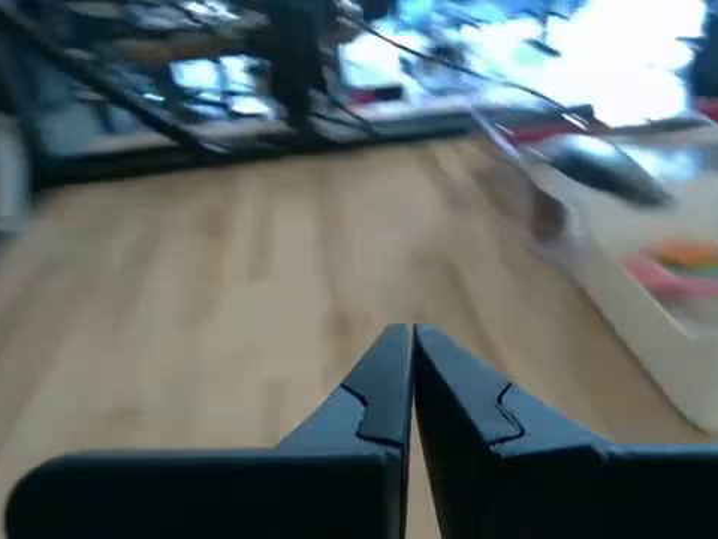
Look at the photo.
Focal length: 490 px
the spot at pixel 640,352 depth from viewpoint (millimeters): 344
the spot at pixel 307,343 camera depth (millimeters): 396
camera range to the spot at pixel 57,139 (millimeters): 685
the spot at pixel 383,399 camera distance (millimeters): 71
